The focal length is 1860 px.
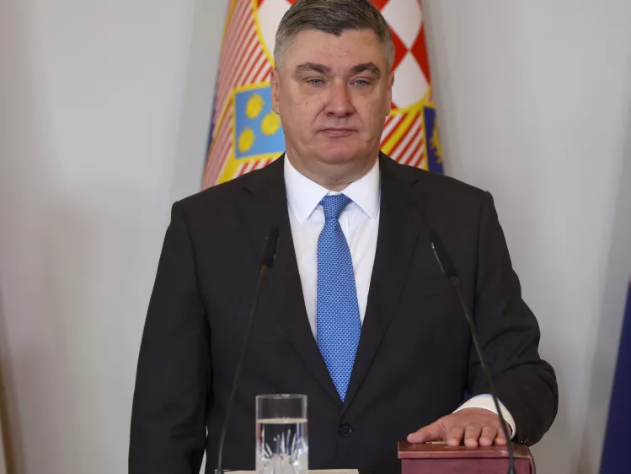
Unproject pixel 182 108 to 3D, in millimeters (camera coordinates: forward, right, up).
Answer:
(6222, -445, 430)

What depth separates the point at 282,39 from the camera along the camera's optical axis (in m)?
3.82

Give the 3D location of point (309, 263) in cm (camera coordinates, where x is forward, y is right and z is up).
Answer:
(367, -1, -5)

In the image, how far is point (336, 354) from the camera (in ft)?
11.4

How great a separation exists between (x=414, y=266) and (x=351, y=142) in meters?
0.28

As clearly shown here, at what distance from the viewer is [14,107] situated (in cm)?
603

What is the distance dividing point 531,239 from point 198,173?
3.81ft

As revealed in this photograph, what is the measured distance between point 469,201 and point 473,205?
0.06 feet

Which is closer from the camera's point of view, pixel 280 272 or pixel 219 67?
pixel 280 272

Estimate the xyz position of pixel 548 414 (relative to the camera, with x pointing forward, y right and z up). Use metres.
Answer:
(3.36, 0.42, -0.32)

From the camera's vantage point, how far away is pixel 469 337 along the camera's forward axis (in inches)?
145

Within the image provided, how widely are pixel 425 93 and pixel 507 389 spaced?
2.26 m

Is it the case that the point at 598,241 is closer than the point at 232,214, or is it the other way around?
the point at 232,214

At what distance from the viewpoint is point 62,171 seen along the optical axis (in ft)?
19.9

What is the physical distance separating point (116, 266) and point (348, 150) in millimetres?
2571

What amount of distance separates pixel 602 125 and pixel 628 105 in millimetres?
110

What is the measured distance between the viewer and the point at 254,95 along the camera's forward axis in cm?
527

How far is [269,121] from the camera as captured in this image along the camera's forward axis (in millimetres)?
5243

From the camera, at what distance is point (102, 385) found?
6133mm

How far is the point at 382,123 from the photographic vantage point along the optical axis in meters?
3.80

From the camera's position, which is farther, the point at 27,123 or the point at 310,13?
the point at 27,123
